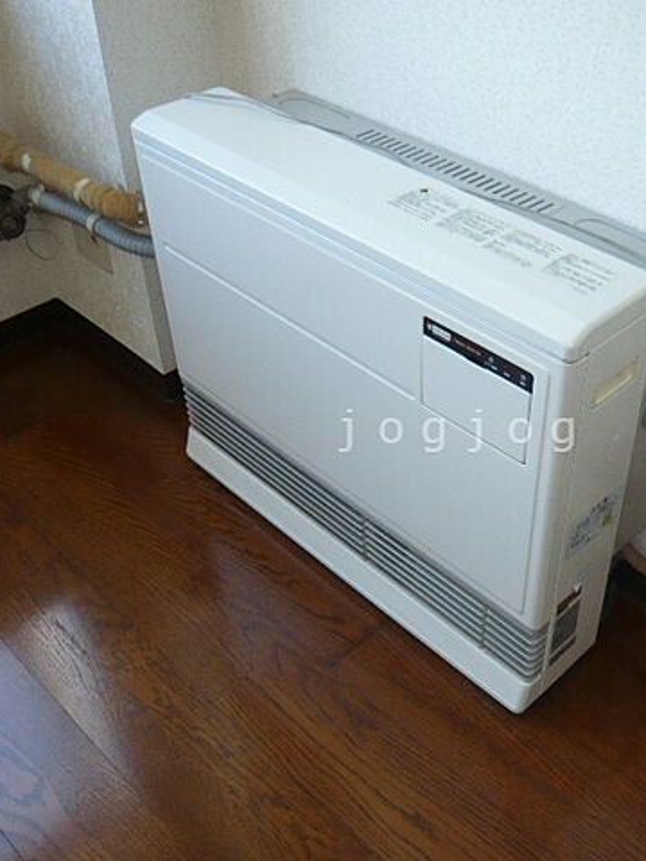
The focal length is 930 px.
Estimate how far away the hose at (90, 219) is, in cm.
163.2
